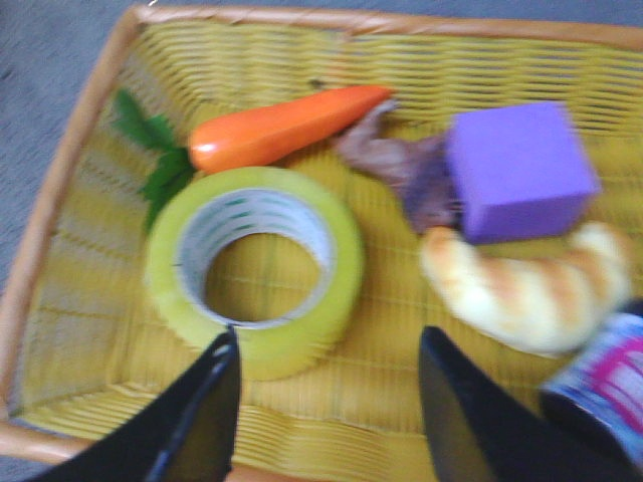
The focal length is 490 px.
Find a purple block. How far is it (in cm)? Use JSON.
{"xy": [517, 168], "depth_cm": 27.2}
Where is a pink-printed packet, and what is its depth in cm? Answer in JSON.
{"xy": [602, 388], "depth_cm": 22.5}
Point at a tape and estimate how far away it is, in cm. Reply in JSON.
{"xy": [255, 267], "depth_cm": 31.0}
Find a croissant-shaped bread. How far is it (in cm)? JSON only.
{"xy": [527, 286], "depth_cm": 25.9}
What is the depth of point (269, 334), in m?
0.237
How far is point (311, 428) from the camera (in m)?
0.252
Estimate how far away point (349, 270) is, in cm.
25.5
